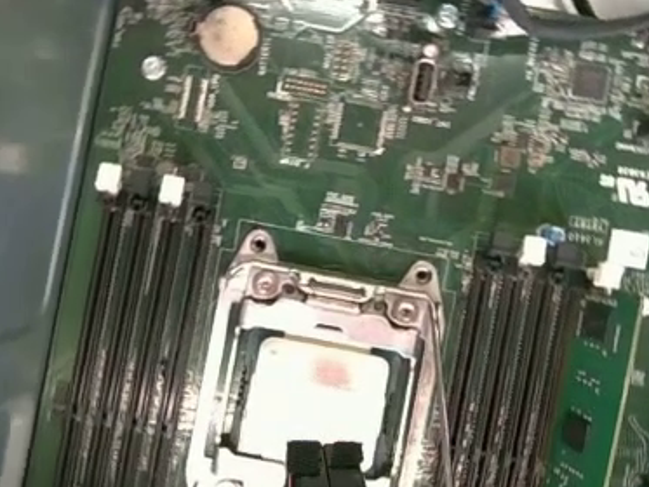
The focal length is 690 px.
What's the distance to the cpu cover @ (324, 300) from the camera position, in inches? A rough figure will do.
around 9 in
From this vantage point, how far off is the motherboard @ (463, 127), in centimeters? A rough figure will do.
around 23 cm
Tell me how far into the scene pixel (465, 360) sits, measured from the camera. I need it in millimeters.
around 234 mm
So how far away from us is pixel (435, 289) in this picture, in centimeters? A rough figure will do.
around 23 cm
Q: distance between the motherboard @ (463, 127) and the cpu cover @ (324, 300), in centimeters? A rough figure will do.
around 7 cm
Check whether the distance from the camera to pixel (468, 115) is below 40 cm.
yes
